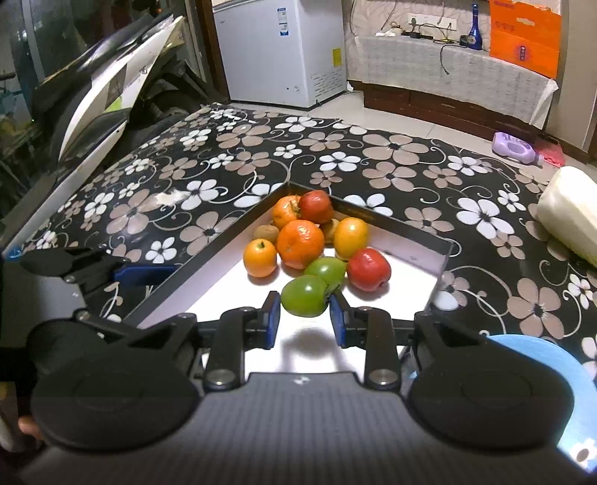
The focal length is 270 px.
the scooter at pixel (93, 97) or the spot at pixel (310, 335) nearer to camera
the spot at pixel (310, 335)

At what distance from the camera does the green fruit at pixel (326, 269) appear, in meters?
around 0.214 m

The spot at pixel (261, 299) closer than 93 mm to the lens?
no

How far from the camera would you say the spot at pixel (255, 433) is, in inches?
around 1.5 in

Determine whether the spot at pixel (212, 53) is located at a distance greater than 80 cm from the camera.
yes

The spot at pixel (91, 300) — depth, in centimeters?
around 24.3 cm

